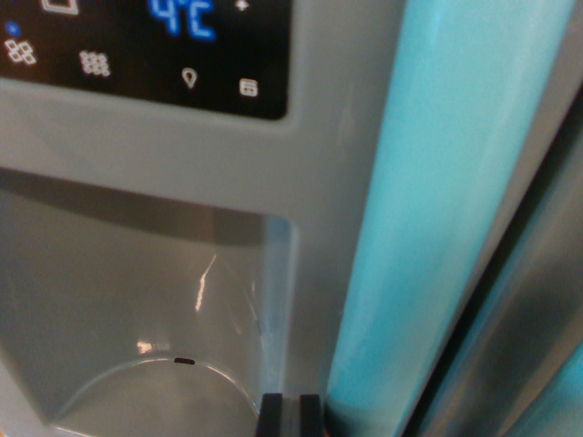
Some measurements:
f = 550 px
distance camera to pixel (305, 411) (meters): 0.13
